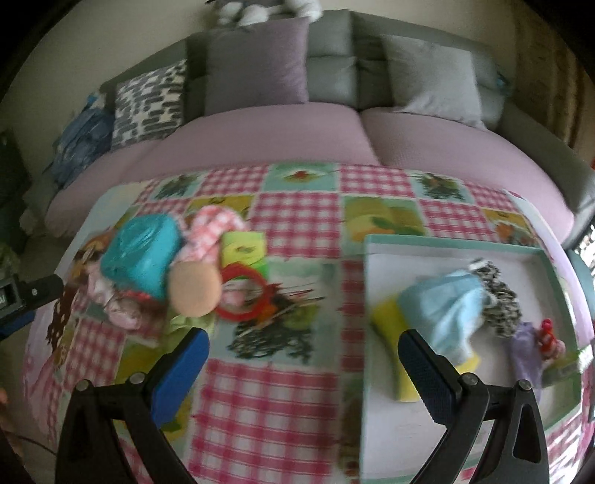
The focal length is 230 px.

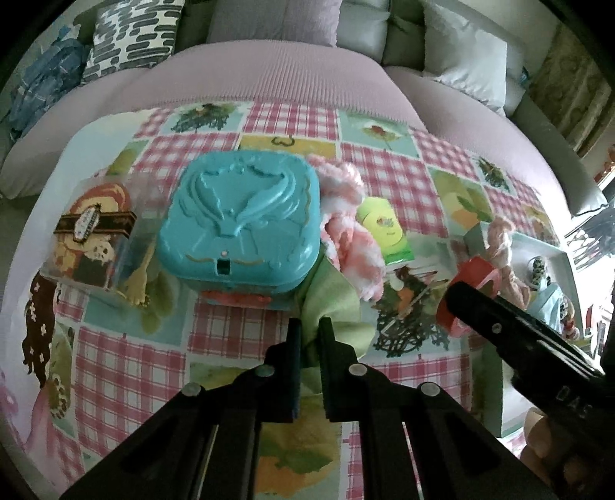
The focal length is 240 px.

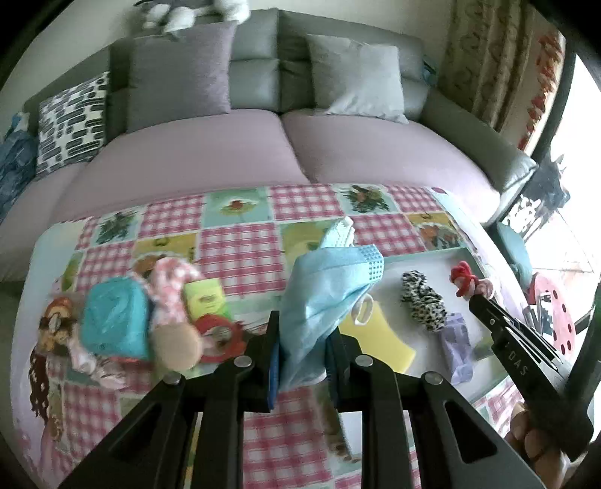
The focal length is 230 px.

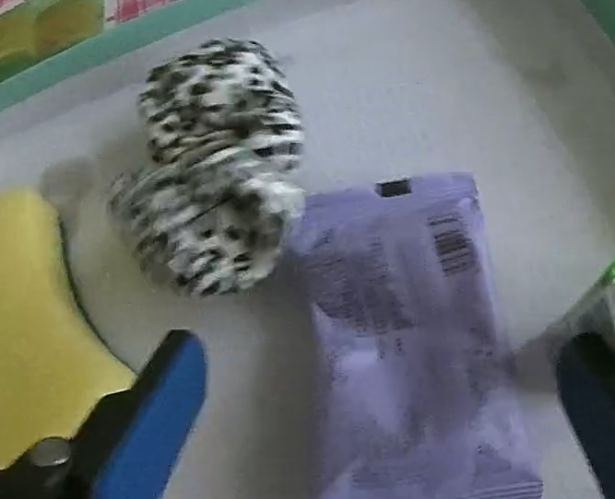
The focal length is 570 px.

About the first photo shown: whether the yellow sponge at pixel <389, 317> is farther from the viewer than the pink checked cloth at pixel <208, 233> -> no
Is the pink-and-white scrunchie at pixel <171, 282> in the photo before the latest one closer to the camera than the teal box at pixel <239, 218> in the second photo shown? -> no
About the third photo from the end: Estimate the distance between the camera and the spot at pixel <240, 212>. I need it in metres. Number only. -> 0.103
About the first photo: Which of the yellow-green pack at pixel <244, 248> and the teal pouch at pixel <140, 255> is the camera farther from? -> yellow-green pack
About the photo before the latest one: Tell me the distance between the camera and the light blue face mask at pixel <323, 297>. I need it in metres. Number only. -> 0.098
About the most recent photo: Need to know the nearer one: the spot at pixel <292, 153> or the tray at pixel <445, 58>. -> spot at pixel <292, 153>
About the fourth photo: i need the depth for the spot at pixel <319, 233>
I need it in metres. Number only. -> 0.163
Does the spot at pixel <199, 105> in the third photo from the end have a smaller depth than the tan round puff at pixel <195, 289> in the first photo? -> no
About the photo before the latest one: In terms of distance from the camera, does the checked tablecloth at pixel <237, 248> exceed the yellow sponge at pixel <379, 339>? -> yes
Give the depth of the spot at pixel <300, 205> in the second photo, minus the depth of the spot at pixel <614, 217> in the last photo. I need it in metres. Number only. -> -0.052
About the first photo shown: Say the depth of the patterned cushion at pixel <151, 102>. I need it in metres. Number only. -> 0.633
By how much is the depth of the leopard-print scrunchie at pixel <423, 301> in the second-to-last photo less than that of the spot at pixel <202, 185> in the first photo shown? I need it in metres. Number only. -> 0.107
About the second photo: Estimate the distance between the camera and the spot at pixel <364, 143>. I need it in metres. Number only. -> 0.270
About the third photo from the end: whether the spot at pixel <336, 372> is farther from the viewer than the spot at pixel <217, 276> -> no
